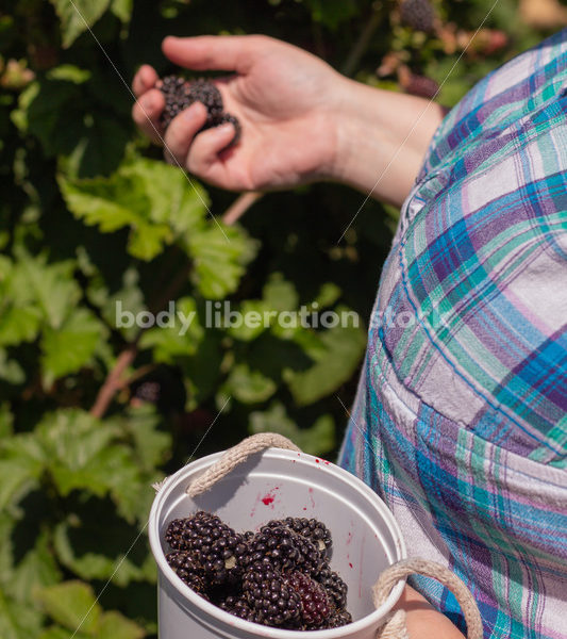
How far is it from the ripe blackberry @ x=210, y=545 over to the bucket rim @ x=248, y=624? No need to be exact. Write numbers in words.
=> six centimetres
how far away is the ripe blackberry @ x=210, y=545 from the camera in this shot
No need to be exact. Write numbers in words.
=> forty-three centimetres
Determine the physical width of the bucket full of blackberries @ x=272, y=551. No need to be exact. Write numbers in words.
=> eleven centimetres
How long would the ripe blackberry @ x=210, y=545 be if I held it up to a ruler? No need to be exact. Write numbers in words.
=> four centimetres
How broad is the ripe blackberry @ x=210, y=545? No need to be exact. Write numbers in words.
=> two centimetres
